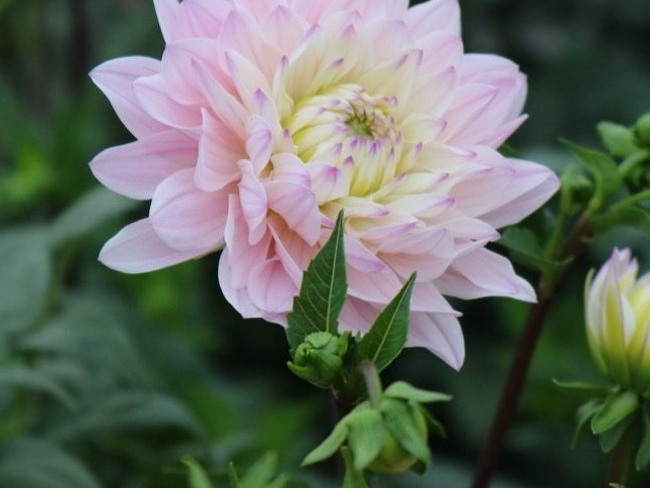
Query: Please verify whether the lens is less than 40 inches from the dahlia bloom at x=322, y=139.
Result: Yes
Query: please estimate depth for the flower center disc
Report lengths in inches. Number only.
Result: 19.7
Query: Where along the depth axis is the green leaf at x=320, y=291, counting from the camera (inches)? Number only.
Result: 18.4
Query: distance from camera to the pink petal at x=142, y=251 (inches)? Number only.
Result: 19.2
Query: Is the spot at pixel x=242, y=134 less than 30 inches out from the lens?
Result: Yes
